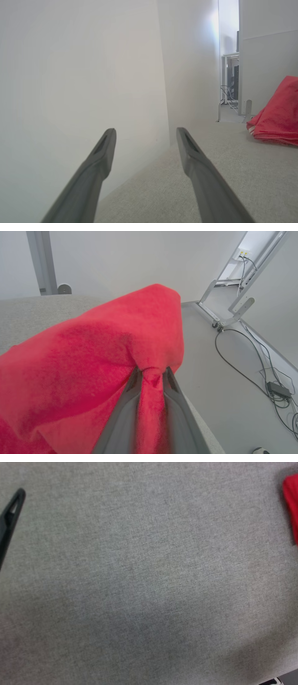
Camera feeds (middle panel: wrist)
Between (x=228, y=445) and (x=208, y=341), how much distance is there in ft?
1.642

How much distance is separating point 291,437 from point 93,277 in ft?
3.319

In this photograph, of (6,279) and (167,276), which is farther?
(167,276)

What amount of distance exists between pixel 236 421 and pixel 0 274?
0.876 meters

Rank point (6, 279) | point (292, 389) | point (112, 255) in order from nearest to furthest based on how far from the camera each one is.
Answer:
point (6, 279) < point (112, 255) < point (292, 389)

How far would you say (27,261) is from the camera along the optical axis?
367 mm

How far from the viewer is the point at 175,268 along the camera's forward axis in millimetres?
772

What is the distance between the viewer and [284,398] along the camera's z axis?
0.719 metres

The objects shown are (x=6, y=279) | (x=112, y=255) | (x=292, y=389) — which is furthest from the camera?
(x=292, y=389)

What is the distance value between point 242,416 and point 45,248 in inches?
34.57

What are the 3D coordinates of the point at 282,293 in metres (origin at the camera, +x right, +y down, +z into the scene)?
(0.678, -0.249, 0.758)

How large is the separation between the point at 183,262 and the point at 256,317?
536 millimetres

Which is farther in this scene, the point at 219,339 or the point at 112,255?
the point at 219,339

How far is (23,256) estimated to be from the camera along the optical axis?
1.163ft

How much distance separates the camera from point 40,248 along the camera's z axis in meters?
0.375

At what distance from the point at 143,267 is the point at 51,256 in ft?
1.162

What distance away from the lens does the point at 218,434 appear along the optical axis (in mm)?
544

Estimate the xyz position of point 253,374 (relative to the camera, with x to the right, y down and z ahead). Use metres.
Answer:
(0.536, 0.165, 0.777)

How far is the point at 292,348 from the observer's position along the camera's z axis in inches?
31.17

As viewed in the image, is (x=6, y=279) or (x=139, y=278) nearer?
(x=6, y=279)

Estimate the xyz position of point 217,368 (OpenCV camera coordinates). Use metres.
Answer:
(0.332, 0.126, 0.748)

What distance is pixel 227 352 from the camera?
839 millimetres
